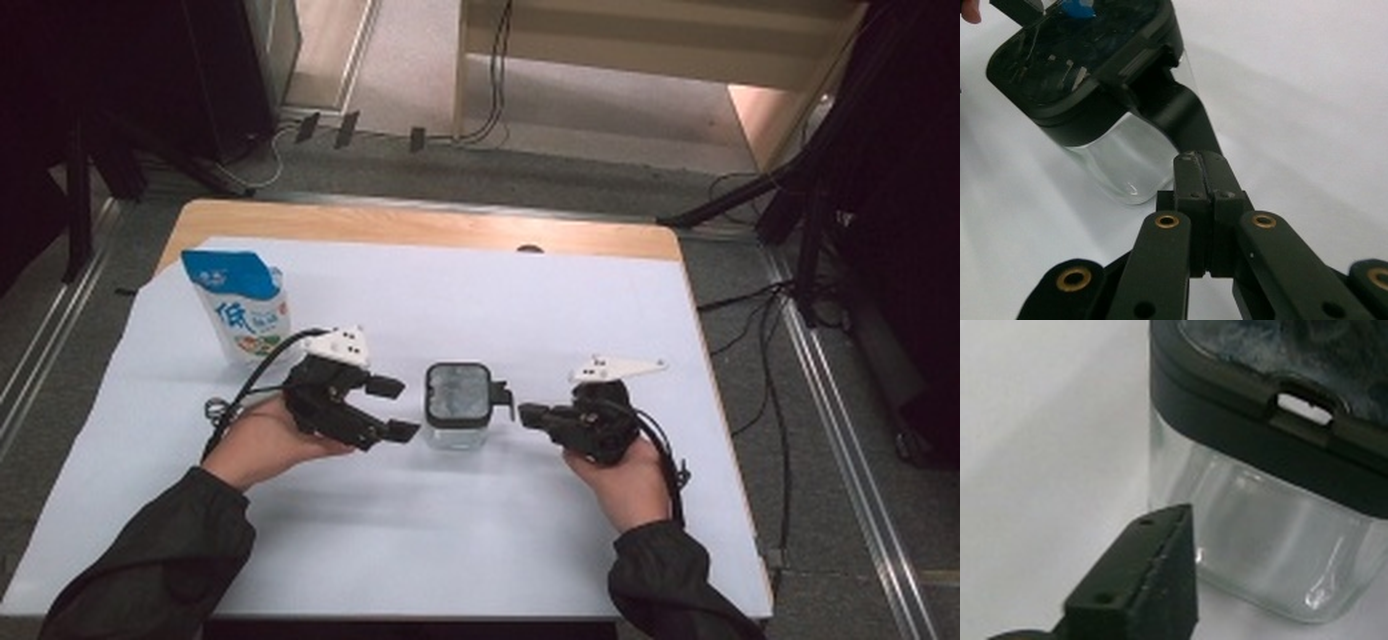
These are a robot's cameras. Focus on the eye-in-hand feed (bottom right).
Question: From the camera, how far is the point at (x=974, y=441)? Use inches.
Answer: 8.1 in

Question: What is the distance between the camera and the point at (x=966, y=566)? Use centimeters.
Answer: 17.9 cm

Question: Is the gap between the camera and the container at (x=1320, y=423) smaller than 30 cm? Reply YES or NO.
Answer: YES

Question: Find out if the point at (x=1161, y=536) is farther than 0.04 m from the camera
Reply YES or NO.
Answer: YES

